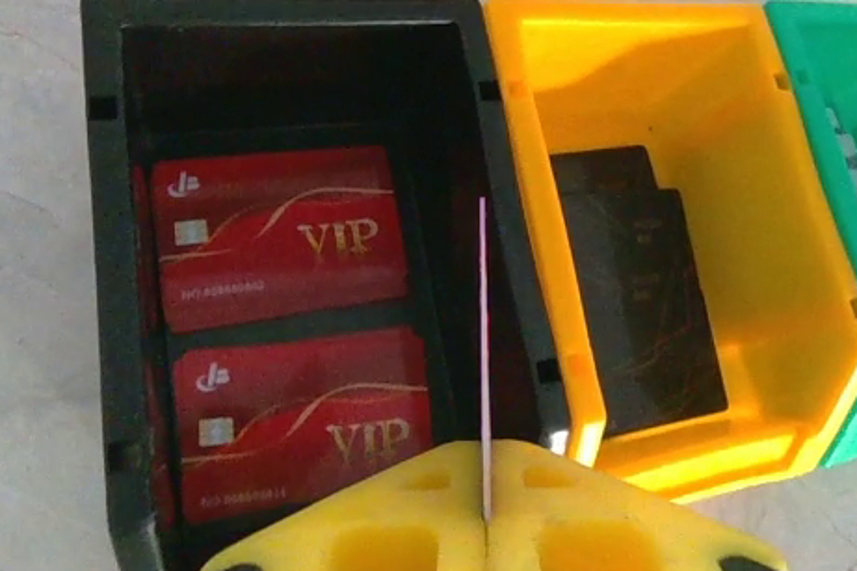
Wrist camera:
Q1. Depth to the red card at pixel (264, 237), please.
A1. ~26.5 cm

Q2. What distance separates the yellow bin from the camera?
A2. ~31.5 cm

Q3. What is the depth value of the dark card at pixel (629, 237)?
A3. ~31.7 cm

